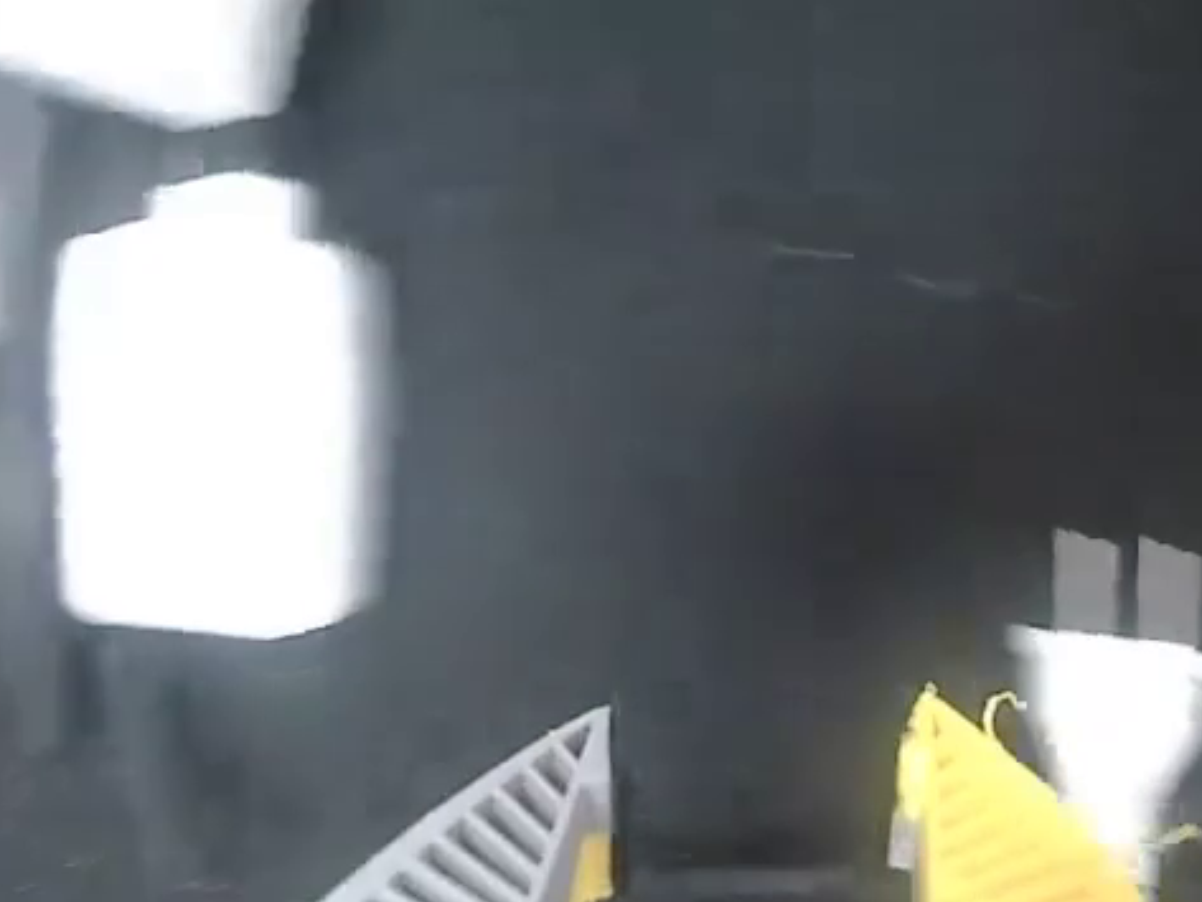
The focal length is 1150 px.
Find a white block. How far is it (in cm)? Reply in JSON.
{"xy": [217, 400], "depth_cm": 16.3}
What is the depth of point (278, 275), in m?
0.16
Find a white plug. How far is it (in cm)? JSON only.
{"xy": [1116, 672], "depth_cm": 17.6}
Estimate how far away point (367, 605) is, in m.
0.17
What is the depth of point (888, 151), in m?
0.16
